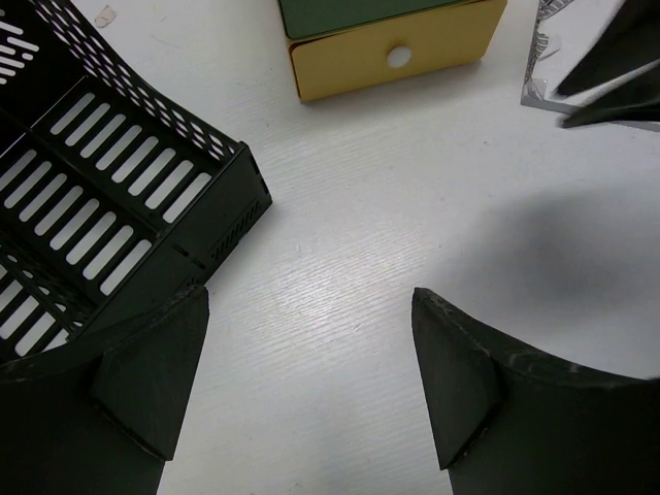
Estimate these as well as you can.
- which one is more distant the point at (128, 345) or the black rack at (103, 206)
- the black rack at (103, 206)
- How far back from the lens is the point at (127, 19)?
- 0.451 meters
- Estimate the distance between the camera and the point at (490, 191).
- 0.355 meters
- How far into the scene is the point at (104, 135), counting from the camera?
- 0.403 meters
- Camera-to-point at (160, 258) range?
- 0.269 meters
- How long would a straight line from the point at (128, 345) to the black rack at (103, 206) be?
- 0.335 meters
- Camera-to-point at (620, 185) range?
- 0.347 meters
